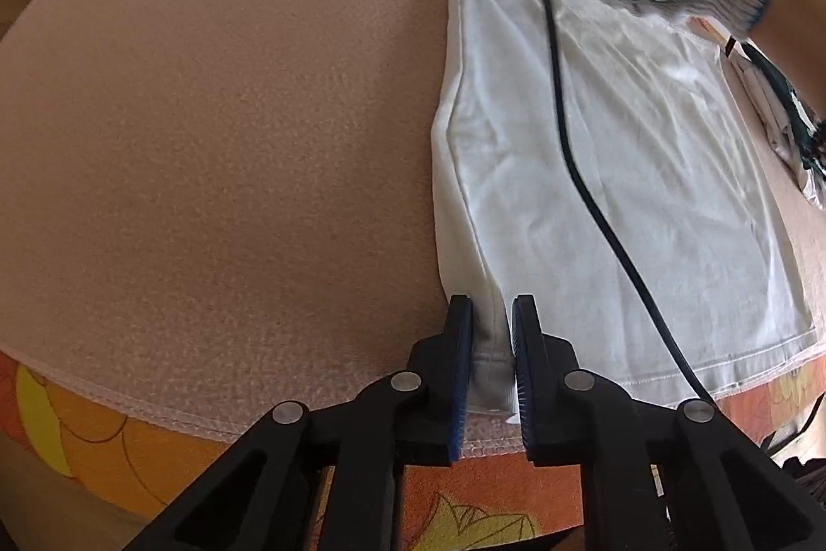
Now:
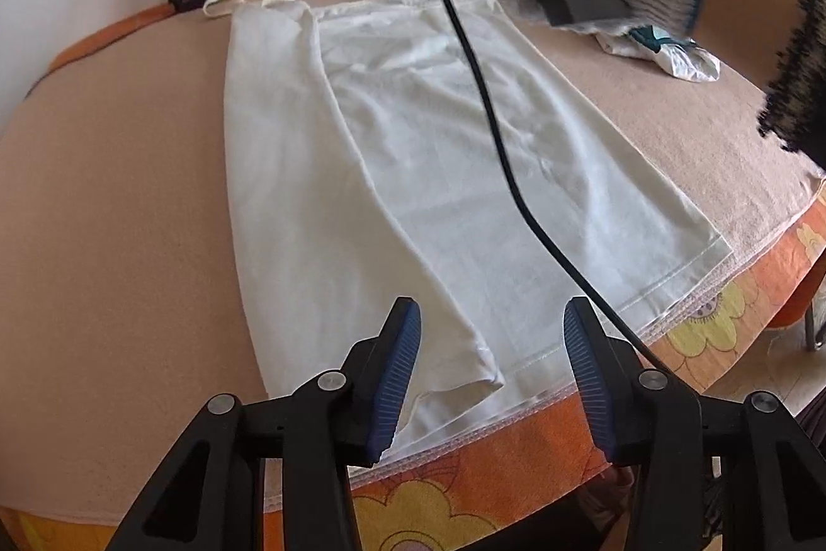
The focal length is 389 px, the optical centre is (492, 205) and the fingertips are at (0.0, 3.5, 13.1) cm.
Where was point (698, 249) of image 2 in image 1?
[804, 330]
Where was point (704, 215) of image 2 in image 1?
[810, 310]
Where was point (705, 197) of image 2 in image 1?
[807, 297]
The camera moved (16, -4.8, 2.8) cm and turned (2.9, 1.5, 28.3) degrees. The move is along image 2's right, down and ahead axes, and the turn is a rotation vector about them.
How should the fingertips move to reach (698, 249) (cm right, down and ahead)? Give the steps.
In image 1: (804, 330)
Lens distortion: too large to triangulate
Depth: about 22.6 cm
Right of the camera: about 13.4 cm
Down from the camera: about 2.9 cm
Offset = (right, down, depth) - fingertips = (13.4, 2.9, 22.6) - (0.0, 3.5, 13.1) = (13.4, -0.6, 9.5) cm
If I closed now, would that point be between the fingertips? no
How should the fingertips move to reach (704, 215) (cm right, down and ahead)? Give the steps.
In image 1: (810, 310)
Lens distortion: too large to triangulate
Depth: about 24.5 cm
Right of the camera: about 15.0 cm
Down from the camera: about 0.7 cm
Offset = (right, down, depth) - fingertips = (15.0, 0.7, 24.5) - (0.0, 3.5, 13.1) = (15.0, -2.8, 11.4) cm
If I closed now, would that point be between the fingertips? no
